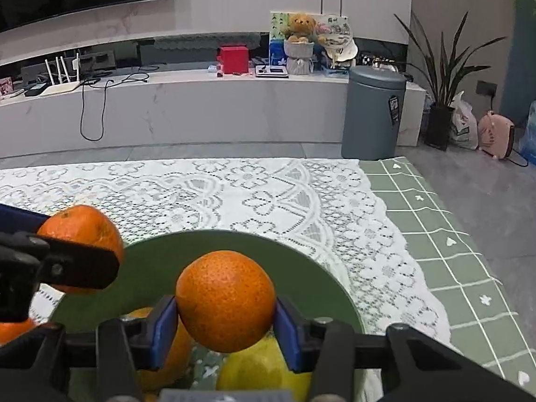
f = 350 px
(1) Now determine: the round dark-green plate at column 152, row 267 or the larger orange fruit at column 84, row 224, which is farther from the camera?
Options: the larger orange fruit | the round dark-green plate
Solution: the round dark-green plate
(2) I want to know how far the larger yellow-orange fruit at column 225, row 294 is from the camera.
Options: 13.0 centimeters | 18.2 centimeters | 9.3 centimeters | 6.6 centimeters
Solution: 13.0 centimeters
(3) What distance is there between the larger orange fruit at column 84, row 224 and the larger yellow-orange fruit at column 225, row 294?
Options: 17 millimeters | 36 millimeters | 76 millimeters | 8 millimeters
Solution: 76 millimeters
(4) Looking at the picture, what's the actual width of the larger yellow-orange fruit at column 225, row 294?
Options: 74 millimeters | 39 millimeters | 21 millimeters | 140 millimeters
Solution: 39 millimeters
